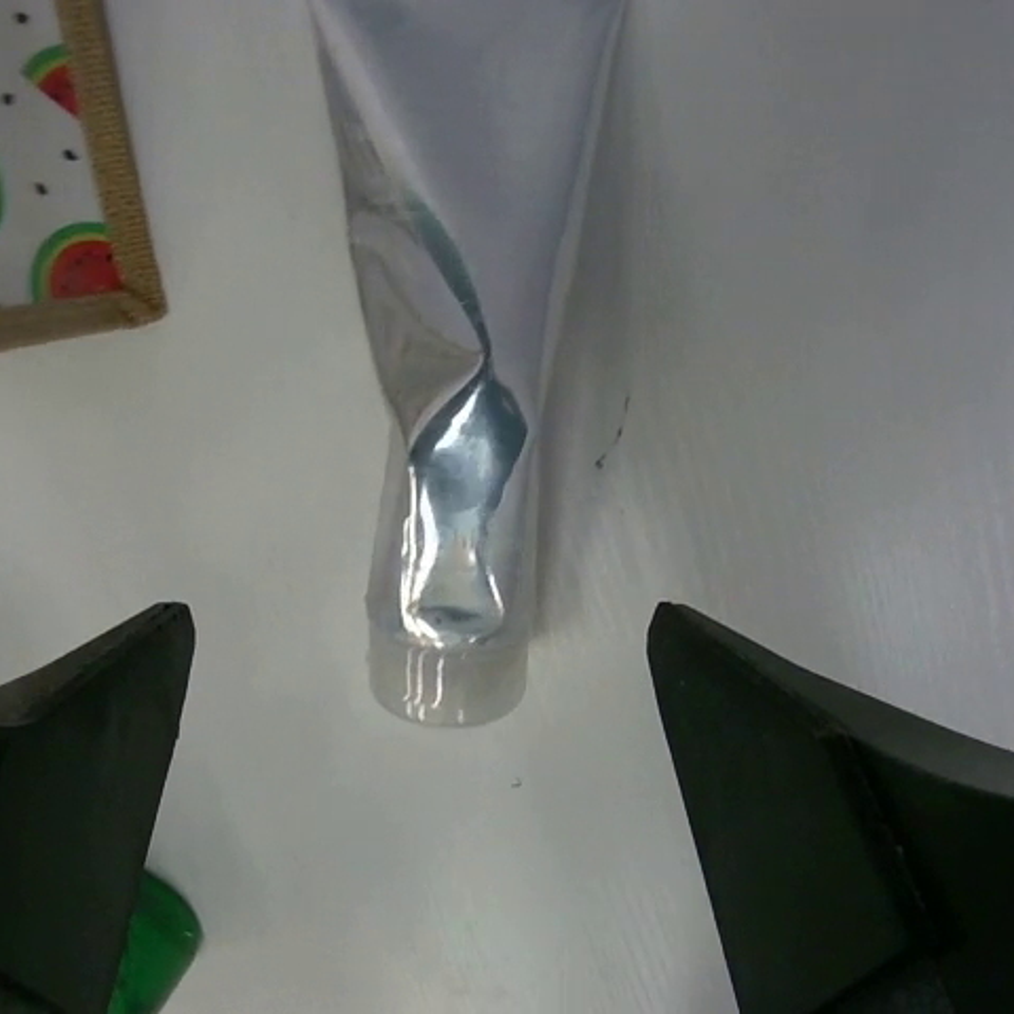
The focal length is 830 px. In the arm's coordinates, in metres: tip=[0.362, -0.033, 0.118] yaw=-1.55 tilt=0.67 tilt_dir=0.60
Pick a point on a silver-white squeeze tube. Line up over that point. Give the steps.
Silver-white squeeze tube: at (463, 100)
Spot straight below the gripper: (530, 511)
Gap right in the picture ≈ -0.026 m
Gap up in the picture ≈ 0.099 m
Picture right, in the arm's axes = (cos(yaw), sin(yaw)) = (cos(-1.55), sin(-1.55)) = (0.021, -1.000)
Picture up, in the arm's axes = (-sin(yaw), cos(yaw)) = (1.000, 0.021)
Move = gap right × picture right + gap up × picture up = -0.026 × (0.021, -1.000) + 0.099 × (1.000, 0.021) = (0.098, 0.028) m
Target = tip + move = (0.362, -0.033) + (0.098, 0.028) = (0.460, -0.005) m
Distance to move = √(0.098² + 0.028²) = 0.102 m
Lined up before moving (within 0.02 m)? 0.102 ≥ 0.02, so no
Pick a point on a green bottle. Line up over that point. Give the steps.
Green bottle: at (161, 930)
Spot straight below the gripper: (530, 511)
Gap right in the picture ≈ -0.174 m
Gap up in the picture ≈ -0.232 m
Picture right, in the arm's axes = (cos(yaw), sin(yaw)) = (cos(-1.55), sin(-1.55)) = (0.021, -1.000)
Picture up, in the arm's axes = (-sin(yaw), cos(yaw)) = (1.000, 0.021)
Move = gap right × picture right + gap up × picture up = -0.174 × (0.021, -1.000) + (-0.232) × (1.000, 0.021) = (-0.236, 0.169) m
Target = tip + move = (0.362, -0.033) + (-0.236, 0.169) = (0.126, 0.136) m
Distance to move = √((-0.236)² + 0.169²) = 0.290 m
Lined up before moving (within 0.02 m)? 0.290 ≥ 0.02, so no
